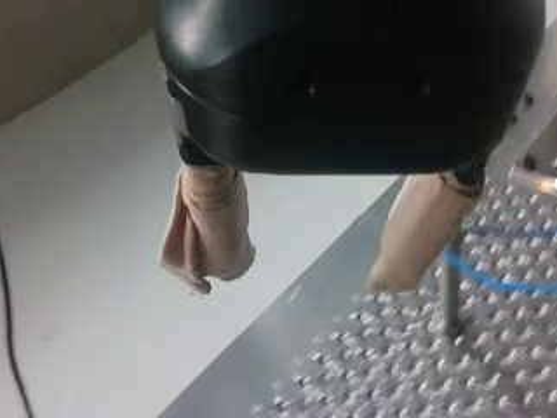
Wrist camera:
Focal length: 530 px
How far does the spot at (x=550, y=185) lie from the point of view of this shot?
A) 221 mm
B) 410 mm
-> B) 410 mm
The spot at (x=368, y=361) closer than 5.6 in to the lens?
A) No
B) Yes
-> A) No
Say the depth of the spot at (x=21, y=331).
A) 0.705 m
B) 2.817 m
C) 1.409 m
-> C) 1.409 m
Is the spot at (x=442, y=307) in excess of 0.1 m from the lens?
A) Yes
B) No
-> A) Yes
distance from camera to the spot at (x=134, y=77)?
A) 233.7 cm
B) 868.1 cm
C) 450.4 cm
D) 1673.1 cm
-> A) 233.7 cm
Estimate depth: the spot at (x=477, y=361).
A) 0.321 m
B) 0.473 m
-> A) 0.321 m
